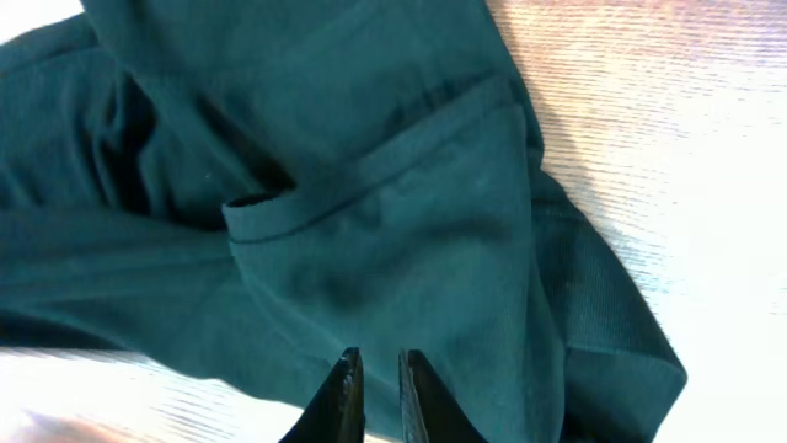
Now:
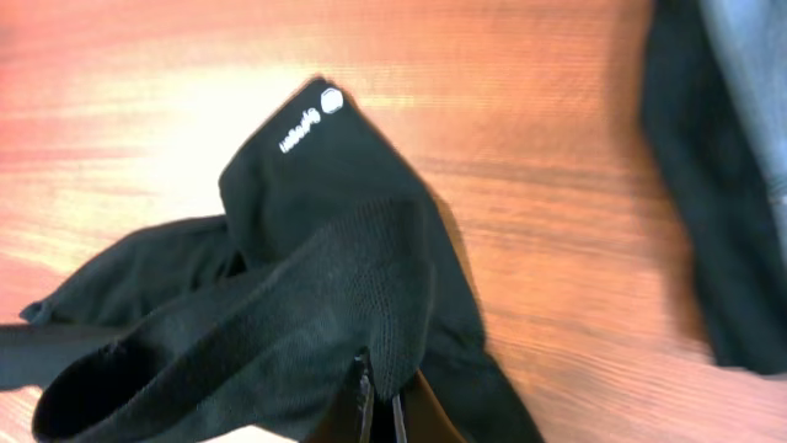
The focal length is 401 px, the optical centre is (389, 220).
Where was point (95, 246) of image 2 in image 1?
out of view
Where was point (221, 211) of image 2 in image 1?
[77, 2]
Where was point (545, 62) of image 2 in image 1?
out of view
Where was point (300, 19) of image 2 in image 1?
out of view
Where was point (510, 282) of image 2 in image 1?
[555, 66]
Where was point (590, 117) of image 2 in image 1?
out of view
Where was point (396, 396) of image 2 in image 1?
on the gripper
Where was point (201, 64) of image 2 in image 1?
out of view
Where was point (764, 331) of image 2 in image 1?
out of view
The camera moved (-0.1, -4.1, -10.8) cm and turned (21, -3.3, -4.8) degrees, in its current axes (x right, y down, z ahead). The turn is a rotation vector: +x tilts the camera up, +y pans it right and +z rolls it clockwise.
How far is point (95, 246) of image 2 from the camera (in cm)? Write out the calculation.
Same point in image 1: out of view, so can't triangulate
Depth by eye ≈ 44.5 cm
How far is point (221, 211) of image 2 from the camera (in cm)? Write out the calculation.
Same point in image 1: (77, 2)
Lens distortion: small
Without the rotation = (77, 2) rotated by (-21, 3.3, 4.8) degrees = (157, 152)
Disparity in x = 157 - 221 = -64 px
Pixels from centre = 157 - 389 = -232 px
Depth = (focal length × move right - pixels from centre × move ahead) / disparity = (401 × (-0.1) - (-232) × (-10.8)) / (-64) = (-40.1 - 2505.6) / (-64) = -2545.7 / (-64) = 39.8 cm
